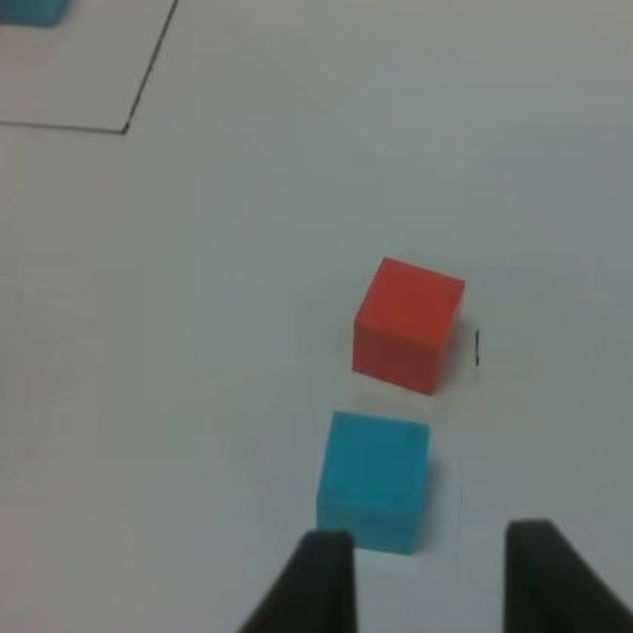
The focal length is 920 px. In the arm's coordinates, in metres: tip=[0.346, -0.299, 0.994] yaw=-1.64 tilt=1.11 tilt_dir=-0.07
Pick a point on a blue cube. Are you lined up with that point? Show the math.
Blue cube: at (376, 476)
Going straight down, the gripper lands: below the picture
Gap right in the picture: about 0.003 m
Gap up in the picture: about 0.140 m
Picture right, in the arm's axes = (cos(yaw), sin(yaw)) = (cos(-1.64), sin(-1.64)) = (-0.069, -0.998)
Picture up, in the arm's axes = (-sin(yaw), cos(yaw)) = (0.998, -0.069)
Move = gap right * picture right + gap up * picture up = 0.003 * (-0.069, -0.998) + 0.140 * (0.998, -0.069) = (0.140, -0.013) m
Target = tip + move = (0.346, -0.299) + (0.140, -0.013) = (0.486, -0.312) m
Length of the move = sqrt(0.140^2 + (-0.013)^2) = 0.141 m
Lined up (within 0.02 m)? 0.141 >= 0.02, so no
